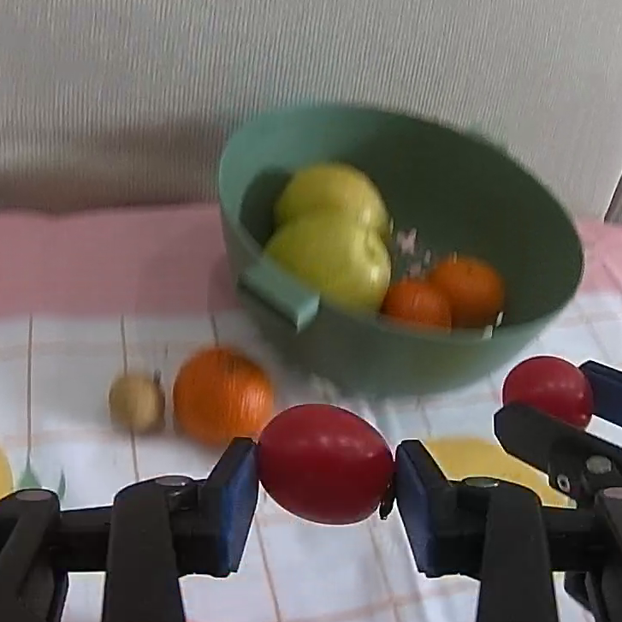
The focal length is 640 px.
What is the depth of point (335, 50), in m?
0.396
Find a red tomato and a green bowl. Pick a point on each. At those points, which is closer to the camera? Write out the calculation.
Red tomato: pixel (328, 465), depth: about 13.8 cm
Green bowl: pixel (451, 186), depth: about 40.0 cm
Depths: 13.8 < 40.0
Closer to the camera: red tomato
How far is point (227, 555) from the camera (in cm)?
9.9
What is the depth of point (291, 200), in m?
0.351
